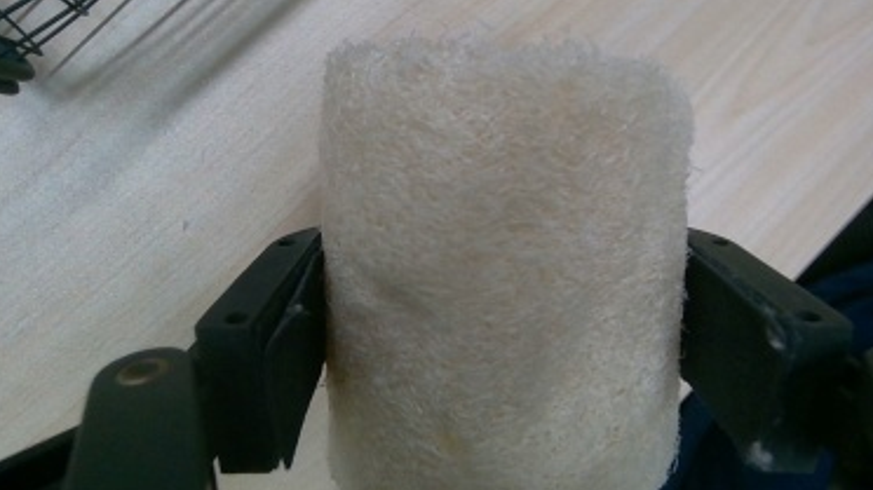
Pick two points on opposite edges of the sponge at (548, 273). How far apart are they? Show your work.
True span ≈ 5.7 cm
Opposite edges: (327, 273), (681, 273)
Span in pixels = 681 - 327 = 354 px
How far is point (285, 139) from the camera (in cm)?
13.3
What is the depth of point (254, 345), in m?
0.065
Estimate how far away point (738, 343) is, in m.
0.075
